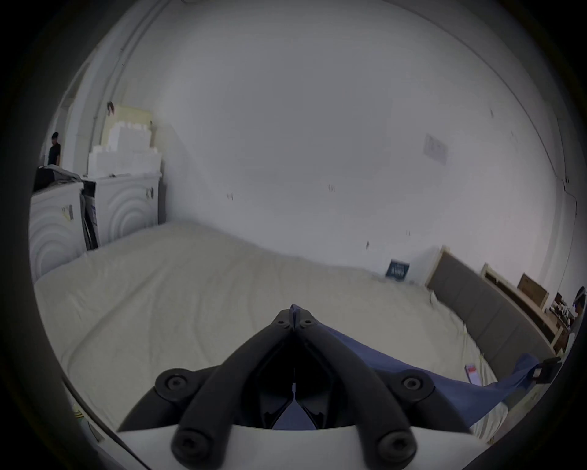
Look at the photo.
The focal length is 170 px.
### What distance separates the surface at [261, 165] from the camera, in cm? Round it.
103 cm

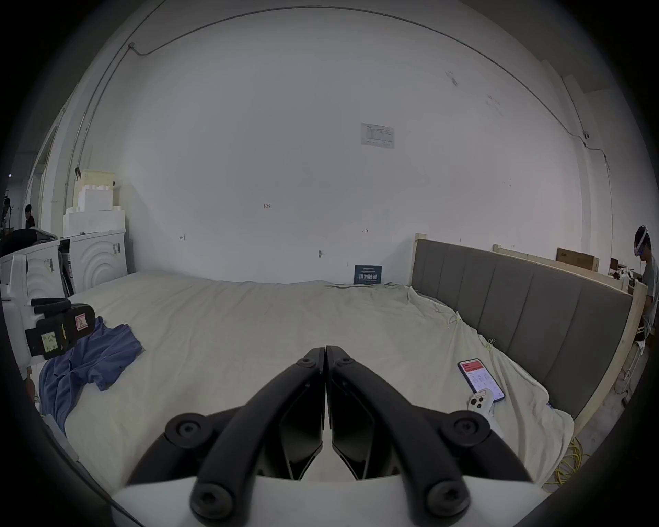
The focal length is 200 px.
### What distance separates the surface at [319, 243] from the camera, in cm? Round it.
117 cm

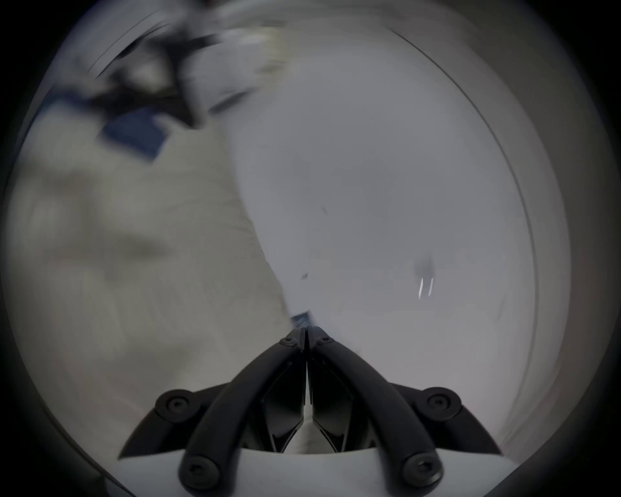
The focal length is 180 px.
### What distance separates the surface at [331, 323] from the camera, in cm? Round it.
114 cm

